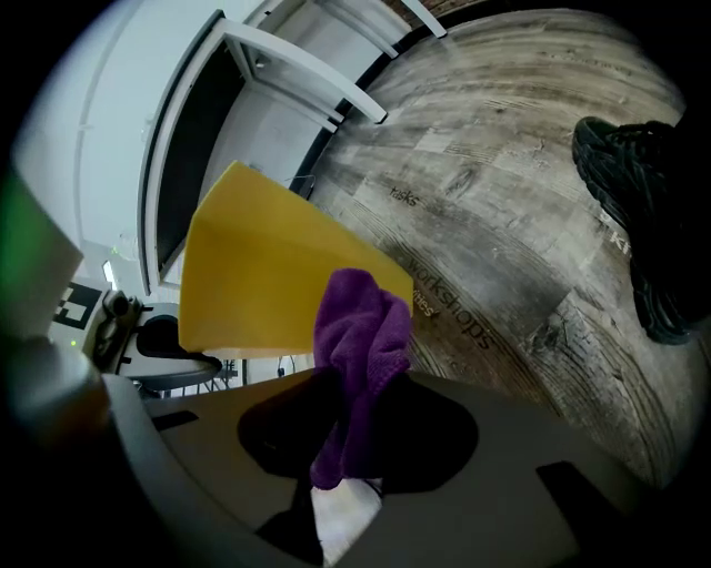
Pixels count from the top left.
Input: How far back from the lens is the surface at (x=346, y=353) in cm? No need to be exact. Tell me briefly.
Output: Its depth is about 10 centimeters.
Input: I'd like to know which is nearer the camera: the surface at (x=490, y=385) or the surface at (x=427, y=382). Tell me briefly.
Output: Should be the surface at (x=427, y=382).
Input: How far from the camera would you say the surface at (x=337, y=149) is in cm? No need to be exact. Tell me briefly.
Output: Roughly 80 centimeters.
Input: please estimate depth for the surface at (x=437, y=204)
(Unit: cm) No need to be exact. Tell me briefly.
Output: Maybe 28 centimeters.
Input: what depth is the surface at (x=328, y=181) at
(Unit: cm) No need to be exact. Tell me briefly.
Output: Around 75 centimeters.
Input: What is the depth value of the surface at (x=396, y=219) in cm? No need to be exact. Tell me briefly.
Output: That's 35 centimeters.
